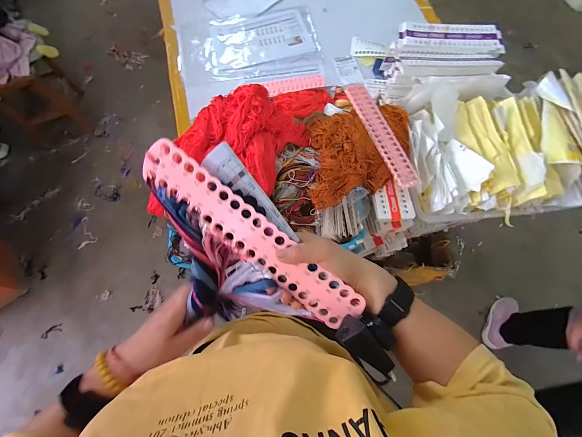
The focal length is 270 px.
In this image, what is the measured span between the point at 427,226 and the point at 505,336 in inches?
38.85

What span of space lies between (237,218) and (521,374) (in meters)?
1.646

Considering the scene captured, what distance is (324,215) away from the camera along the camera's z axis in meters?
0.626

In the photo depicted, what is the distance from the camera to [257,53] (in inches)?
39.04

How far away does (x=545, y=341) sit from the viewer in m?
1.175

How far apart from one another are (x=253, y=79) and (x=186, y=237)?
0.800 meters

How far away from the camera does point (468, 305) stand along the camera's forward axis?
1.517 meters

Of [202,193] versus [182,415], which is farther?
[202,193]

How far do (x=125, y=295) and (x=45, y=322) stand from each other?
33.5 cm

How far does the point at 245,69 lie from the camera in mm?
968

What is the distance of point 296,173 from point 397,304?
1.299 ft

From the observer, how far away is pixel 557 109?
68.1 cm

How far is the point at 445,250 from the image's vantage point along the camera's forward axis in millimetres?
1046

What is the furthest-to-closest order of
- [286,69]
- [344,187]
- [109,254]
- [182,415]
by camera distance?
[109,254], [286,69], [344,187], [182,415]

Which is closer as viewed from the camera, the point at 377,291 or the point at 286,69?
the point at 377,291

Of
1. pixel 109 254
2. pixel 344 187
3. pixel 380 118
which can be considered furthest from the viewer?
pixel 109 254

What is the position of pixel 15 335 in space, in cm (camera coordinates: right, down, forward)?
(-122.4, 51.8, 121.5)

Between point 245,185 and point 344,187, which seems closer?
point 245,185

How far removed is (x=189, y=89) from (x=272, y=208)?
805mm

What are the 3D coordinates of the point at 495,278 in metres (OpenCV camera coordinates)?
(1.327, 0.387, 1.783)

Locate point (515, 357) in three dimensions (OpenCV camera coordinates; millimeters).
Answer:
(1051, 648, 1286)

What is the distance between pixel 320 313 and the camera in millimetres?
324

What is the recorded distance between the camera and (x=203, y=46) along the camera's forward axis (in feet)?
3.263
